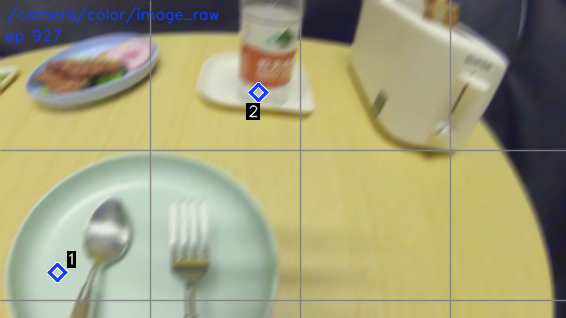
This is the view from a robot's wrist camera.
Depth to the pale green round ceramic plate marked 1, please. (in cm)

16.7 cm.

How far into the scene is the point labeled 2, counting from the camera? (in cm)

34.4 cm.

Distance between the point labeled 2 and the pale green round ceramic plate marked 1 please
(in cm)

29.5 cm.

